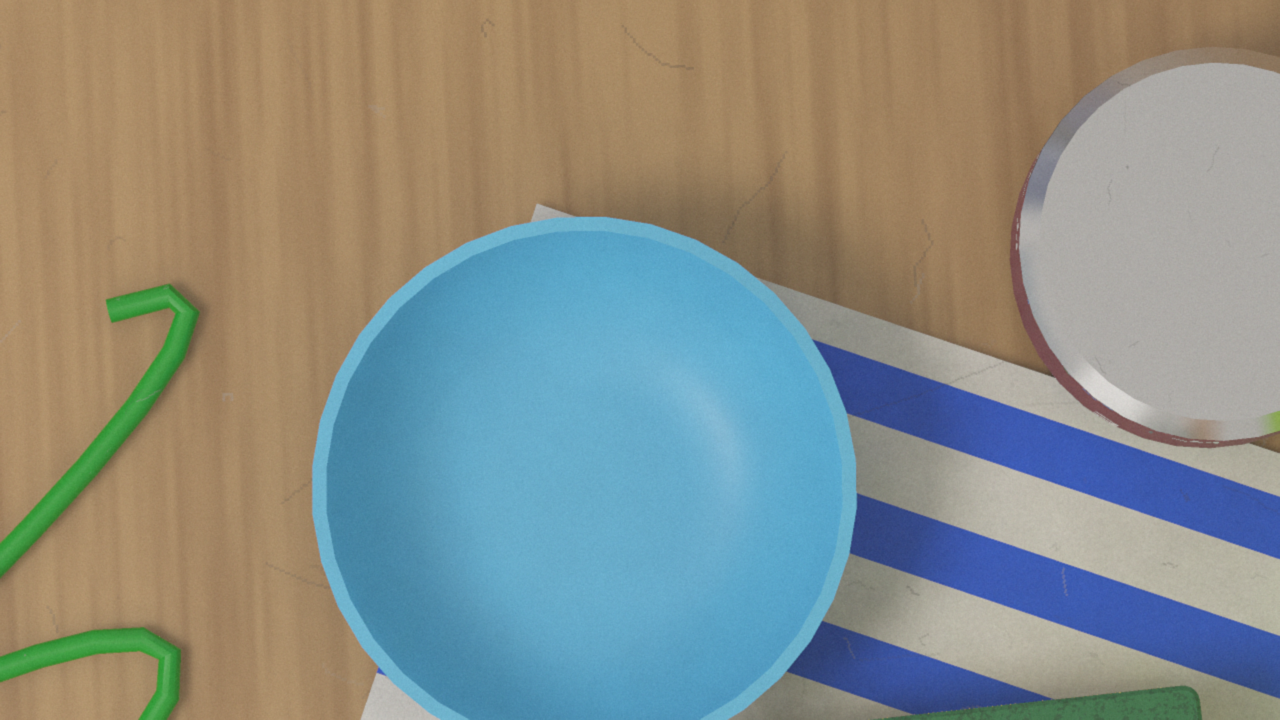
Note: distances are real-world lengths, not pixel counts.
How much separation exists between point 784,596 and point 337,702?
0.10m

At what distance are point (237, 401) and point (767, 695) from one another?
0.439 ft

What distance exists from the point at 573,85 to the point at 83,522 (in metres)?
0.14

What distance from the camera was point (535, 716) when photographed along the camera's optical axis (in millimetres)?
1069

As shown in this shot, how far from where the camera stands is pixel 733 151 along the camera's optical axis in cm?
110.1

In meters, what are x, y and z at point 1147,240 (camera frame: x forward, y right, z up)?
(1.062, 0.109, 0.026)

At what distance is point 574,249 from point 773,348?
4.8 cm

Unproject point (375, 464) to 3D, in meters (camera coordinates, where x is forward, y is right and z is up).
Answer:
(1.078, -0.057, -0.023)

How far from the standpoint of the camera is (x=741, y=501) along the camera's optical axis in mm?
1087

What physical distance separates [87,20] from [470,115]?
8.8cm

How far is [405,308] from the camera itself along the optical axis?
106.4cm

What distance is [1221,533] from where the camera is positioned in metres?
1.09

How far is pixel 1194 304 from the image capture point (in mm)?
1061

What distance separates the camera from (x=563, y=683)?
107.9cm

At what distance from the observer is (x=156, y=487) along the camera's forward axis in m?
1.09

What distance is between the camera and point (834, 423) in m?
1.06

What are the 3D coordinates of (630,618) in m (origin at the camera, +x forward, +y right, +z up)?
(1.086, -0.002, -0.057)

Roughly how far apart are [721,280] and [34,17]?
167 millimetres
